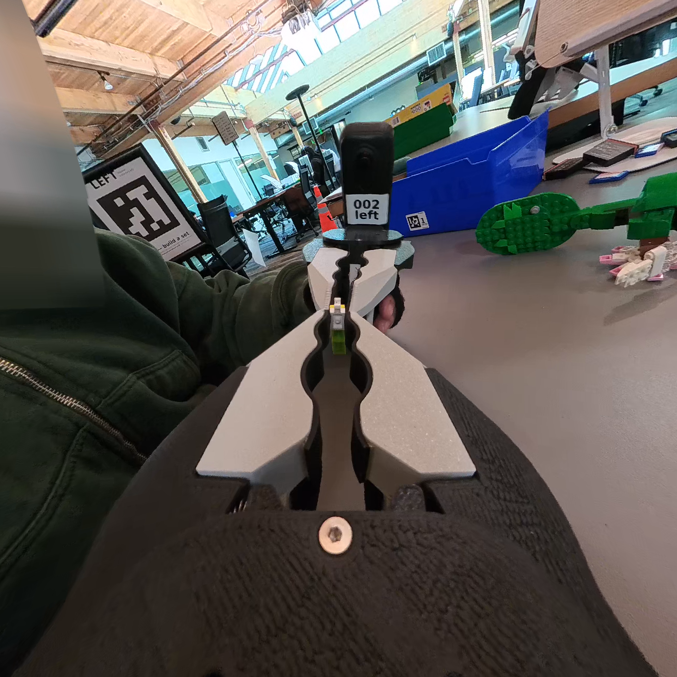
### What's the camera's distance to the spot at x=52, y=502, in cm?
~17.8 cm

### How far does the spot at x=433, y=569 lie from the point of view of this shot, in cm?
~4.6 cm

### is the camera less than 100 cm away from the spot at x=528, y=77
Yep

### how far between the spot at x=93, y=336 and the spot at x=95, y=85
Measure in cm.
~701.9 cm

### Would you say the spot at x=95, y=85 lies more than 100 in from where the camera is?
Yep

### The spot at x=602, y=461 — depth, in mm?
~144 mm

